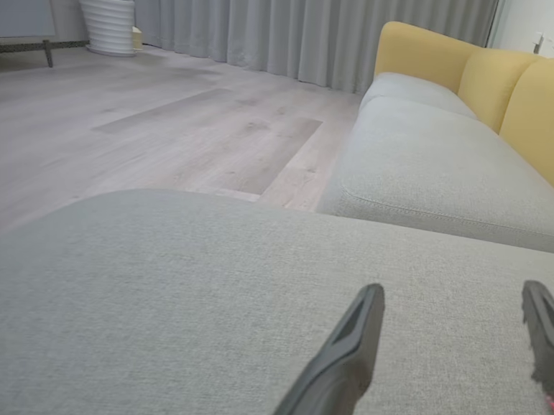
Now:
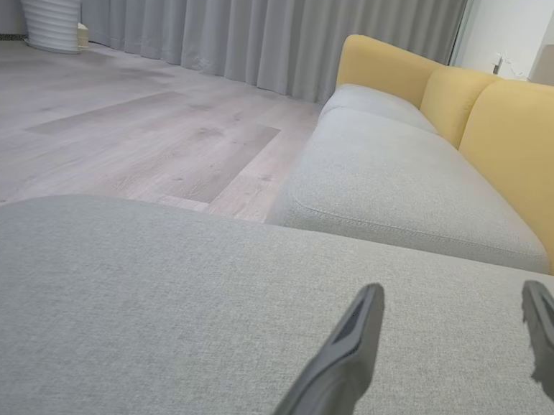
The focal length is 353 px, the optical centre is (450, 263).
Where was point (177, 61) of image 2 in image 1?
[224, 58]
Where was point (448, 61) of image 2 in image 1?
[485, 43]
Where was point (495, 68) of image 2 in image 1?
[536, 47]
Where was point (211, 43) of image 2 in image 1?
[254, 39]
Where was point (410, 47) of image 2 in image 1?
[447, 30]
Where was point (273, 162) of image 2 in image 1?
[317, 153]
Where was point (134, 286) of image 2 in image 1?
[206, 275]
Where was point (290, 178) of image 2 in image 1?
[338, 168]
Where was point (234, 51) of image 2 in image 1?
[276, 46]
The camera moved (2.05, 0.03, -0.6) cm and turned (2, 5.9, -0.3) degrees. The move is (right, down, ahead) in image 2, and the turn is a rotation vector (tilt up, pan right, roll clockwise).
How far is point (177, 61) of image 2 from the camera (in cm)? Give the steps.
Match in image 1: (224, 58)
Lens distortion: too large to triangulate
Depth by eye ≈ 293.0 cm
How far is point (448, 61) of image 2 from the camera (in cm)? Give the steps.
Match in image 1: (485, 43)
Lens distortion: small
Without the rotation = (485, 43) rotated by (-2, -5.9, 0.3) degrees = (449, 61)
Parallax in x = 449 − 448 = 1 px, too small to triangulate
Depth by eye ≈ 344.0 cm
